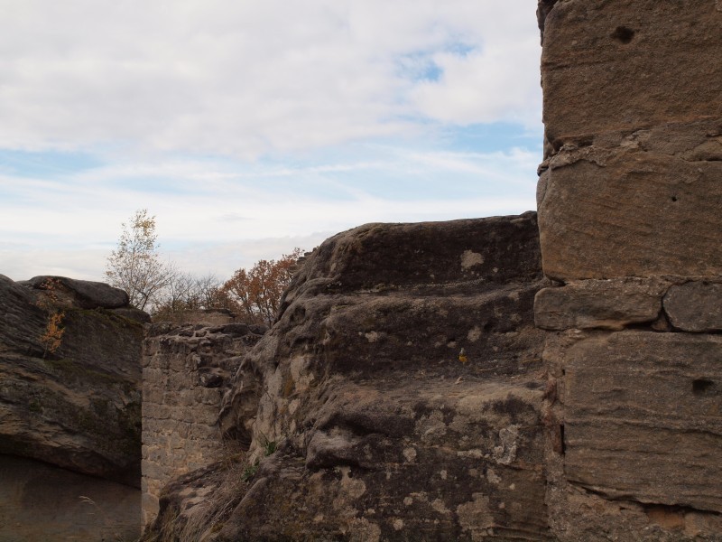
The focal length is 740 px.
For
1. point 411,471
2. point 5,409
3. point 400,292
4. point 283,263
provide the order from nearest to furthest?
point 411,471
point 400,292
point 5,409
point 283,263

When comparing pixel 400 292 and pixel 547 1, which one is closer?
pixel 547 1

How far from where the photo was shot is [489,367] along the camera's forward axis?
3.04 m

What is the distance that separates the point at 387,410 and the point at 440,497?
39 cm

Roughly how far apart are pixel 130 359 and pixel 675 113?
11.4m

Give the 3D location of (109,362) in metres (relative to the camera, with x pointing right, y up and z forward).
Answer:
(-4.11, -1.50, 12.12)

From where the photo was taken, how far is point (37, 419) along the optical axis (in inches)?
412

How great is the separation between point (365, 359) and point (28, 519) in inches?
348

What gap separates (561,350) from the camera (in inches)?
97.2

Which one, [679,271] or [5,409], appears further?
[5,409]

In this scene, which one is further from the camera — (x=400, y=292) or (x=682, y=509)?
(x=400, y=292)

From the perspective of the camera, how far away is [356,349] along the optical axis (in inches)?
129

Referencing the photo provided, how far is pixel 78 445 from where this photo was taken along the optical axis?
35.2ft

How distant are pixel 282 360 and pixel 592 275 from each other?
1.89 metres

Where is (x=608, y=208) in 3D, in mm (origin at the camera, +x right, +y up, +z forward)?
(806, 204, 2410)

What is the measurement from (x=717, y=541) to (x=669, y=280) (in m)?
0.79

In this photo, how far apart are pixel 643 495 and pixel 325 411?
1293 mm

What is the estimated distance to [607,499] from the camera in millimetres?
2373

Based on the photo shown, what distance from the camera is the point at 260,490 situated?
2904 mm

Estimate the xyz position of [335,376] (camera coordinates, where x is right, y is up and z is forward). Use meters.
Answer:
(-0.11, -0.47, 3.29)

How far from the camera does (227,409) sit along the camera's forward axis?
482cm

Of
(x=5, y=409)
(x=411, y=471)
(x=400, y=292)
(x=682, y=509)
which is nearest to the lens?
(x=682, y=509)

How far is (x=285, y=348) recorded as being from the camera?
12.6 ft
